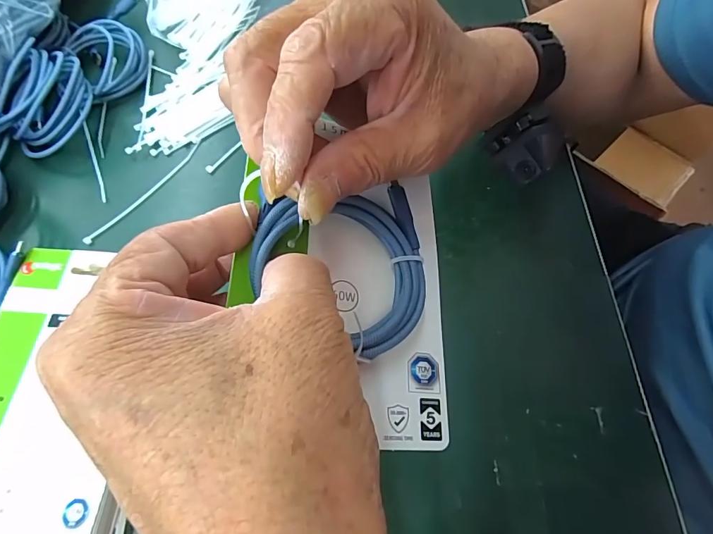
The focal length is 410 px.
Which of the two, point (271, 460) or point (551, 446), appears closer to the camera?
point (271, 460)

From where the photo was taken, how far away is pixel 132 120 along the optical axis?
1.183ft

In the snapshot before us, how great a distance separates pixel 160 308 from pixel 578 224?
0.280 meters

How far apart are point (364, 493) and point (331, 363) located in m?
0.032

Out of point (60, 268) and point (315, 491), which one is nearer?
point (315, 491)

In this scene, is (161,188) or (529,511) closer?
(529,511)

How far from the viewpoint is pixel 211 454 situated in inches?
3.57

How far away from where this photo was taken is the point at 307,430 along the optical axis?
9.5 centimetres

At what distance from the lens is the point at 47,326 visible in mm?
250

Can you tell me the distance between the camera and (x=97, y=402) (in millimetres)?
97

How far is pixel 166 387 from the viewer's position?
98 millimetres

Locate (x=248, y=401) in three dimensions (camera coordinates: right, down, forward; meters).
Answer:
(-0.026, 0.032, 0.098)

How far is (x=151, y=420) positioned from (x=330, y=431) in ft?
0.137

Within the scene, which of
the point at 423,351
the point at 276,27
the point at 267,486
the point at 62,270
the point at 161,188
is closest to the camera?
the point at 267,486

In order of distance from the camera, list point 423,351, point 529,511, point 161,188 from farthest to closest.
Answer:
point 161,188 > point 529,511 > point 423,351

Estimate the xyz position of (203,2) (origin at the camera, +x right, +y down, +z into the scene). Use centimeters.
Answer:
(-15.0, -26.0, 40.1)

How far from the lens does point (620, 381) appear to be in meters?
0.250

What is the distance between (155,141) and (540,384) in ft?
1.108

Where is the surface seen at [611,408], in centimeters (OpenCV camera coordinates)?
(15.1, 8.4, 24.3)

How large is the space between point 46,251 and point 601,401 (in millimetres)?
365

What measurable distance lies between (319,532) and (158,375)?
0.170 feet

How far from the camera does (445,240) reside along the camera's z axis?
0.957 feet

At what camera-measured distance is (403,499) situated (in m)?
0.225
